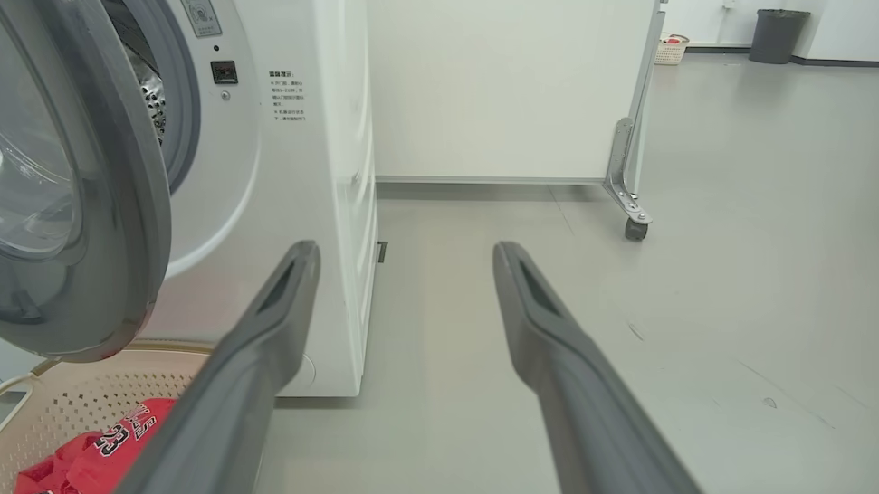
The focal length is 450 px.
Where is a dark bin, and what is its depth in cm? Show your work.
Position in the image: (777, 36)
Edge pixels: (754, 31), (797, 40)
Size in the image = √((797 − 754)² + (40 − 31)²) = 44 px
Actual size ≈ 23.2 cm
Distance = focal length × actual size / size in the image = 450 × 23.2 / 44 = 237.3 cm
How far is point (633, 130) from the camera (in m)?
1.011
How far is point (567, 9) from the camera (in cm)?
88.8
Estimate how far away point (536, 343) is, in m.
0.080
